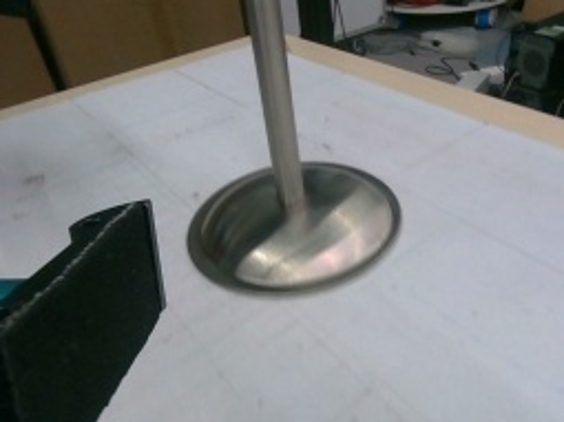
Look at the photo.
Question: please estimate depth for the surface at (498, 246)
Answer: roughly 0.288 m

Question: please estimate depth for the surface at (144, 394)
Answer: roughly 0.244 m

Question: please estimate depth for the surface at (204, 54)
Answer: roughly 0.696 m

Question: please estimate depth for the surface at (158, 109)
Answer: roughly 0.540 m

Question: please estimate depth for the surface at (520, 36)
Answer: roughly 1.488 m

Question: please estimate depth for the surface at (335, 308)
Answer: roughly 0.268 m

